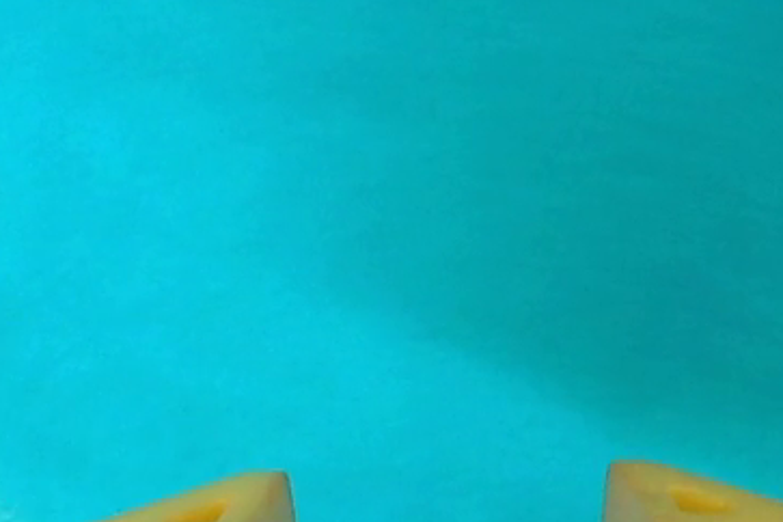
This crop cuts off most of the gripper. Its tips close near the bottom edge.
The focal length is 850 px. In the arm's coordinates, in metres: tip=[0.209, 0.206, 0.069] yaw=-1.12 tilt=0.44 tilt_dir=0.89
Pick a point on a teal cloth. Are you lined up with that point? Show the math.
Teal cloth: pixel (434, 95)
Spot straight below the gripper: (507, 381)
Gap right in the image ≈ -0.012 m
Gap up in the image ≈ 0.049 m
Image right, in the arm's axes = (cos(yaw), sin(yaw)) = (cos(-1.12), sin(-1.12)) = (0.436, -0.900)
Image up, in the arm's axes = (-sin(yaw), cos(yaw)) = (0.900, 0.436)
Move = gap right · image right + gap up · image up = -0.012 · (0.436, -0.900) + 0.049 · (0.900, 0.436) = (0.039, 0.032) m
Goal = tip + move = (0.209, 0.206) + (0.039, 0.032) = (0.248, 0.238) m
Length of the move = √(0.039² + 0.032²) = 0.050 m
Lined up (within 0.02 m)? 0.050 ≥ 0.02, so no
